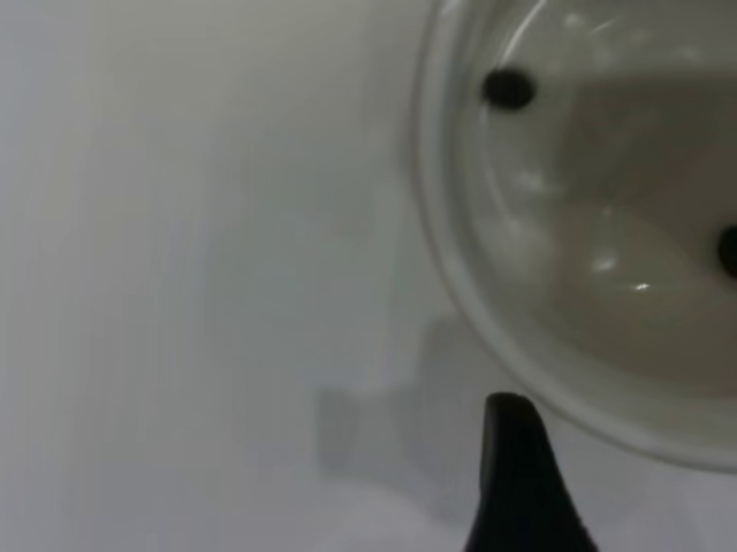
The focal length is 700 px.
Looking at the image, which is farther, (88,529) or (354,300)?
(88,529)

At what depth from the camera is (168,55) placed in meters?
0.200

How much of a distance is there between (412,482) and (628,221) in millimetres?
96

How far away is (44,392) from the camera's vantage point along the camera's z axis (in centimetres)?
23.1

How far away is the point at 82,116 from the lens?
0.209 m

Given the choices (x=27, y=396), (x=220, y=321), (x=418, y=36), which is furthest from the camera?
(x=27, y=396)

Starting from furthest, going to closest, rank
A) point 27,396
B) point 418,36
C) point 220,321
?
point 27,396 → point 220,321 → point 418,36

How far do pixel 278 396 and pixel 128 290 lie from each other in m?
0.056

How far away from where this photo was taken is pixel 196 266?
211mm

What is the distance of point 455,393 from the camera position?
0.201 meters

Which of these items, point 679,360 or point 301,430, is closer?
point 679,360

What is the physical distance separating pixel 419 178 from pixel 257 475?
10.5cm

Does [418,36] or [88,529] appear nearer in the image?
[418,36]

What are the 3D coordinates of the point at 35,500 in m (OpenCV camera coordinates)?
(-0.115, 0.073, 0.240)

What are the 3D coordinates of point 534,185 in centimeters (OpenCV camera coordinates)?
(4.1, -2.6, 18.5)

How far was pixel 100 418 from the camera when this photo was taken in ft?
0.748

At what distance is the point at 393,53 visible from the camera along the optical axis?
18.6 centimetres

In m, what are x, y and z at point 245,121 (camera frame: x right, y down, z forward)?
(-0.037, -0.046, 0.199)

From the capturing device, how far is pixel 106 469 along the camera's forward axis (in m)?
0.231

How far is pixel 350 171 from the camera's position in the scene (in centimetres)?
19.5

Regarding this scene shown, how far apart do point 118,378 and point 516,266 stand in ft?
0.422

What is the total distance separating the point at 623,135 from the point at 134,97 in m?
0.135

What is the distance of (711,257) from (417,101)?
84 mm
